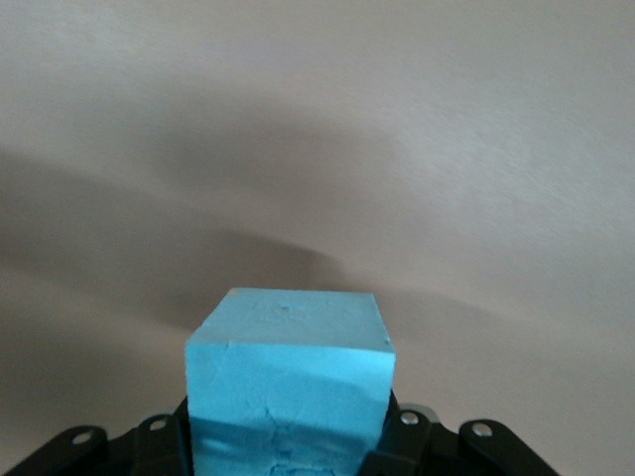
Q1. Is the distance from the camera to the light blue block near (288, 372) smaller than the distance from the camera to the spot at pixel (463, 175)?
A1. yes

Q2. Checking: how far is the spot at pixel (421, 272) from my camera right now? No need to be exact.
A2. 0.22 meters

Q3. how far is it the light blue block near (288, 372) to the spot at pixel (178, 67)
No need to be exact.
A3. 0.17 meters

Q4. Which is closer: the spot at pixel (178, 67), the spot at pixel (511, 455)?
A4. the spot at pixel (511, 455)

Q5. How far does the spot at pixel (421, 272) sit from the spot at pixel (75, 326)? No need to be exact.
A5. 0.22 meters

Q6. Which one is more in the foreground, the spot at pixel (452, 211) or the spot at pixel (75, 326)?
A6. the spot at pixel (452, 211)

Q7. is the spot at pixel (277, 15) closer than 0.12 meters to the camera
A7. no

